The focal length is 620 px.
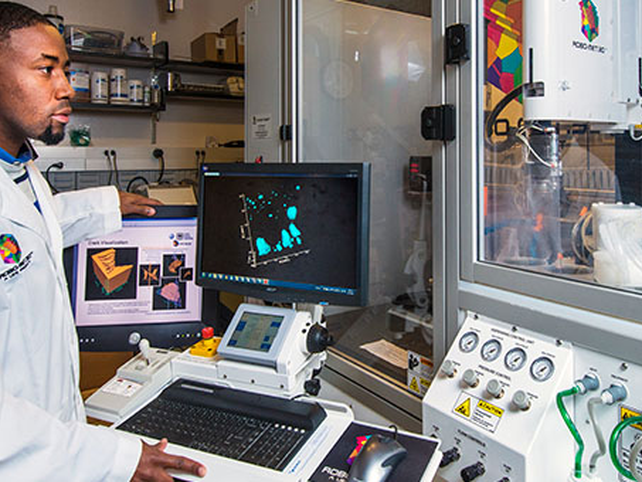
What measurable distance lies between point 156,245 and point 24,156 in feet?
1.37

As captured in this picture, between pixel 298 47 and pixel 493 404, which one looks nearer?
pixel 493 404

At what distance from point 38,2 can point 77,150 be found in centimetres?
103

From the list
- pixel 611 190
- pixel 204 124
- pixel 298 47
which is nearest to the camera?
pixel 611 190

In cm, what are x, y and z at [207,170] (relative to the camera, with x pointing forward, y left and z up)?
(157, 28, 17)

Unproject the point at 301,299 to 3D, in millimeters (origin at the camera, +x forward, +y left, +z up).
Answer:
(1414, 42, -133)

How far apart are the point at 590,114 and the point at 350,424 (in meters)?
0.81

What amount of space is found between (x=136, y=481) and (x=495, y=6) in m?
1.18

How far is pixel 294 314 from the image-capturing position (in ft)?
4.65

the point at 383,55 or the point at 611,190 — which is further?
the point at 383,55

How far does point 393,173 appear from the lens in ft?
6.35

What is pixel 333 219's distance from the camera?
4.49ft

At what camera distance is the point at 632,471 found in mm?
929

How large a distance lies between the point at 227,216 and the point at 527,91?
753mm

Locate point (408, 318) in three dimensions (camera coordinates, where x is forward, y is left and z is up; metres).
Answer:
(1.75, -0.25, -0.22)

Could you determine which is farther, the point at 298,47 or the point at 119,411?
the point at 298,47

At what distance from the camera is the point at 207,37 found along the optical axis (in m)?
4.29

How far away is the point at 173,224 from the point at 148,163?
282 centimetres

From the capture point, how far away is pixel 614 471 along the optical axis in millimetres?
1062

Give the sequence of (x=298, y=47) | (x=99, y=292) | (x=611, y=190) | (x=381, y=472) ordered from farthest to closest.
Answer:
(x=298, y=47)
(x=99, y=292)
(x=611, y=190)
(x=381, y=472)

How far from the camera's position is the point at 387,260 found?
190cm

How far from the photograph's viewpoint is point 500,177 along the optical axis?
4.65 ft

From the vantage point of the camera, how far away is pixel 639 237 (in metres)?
1.15
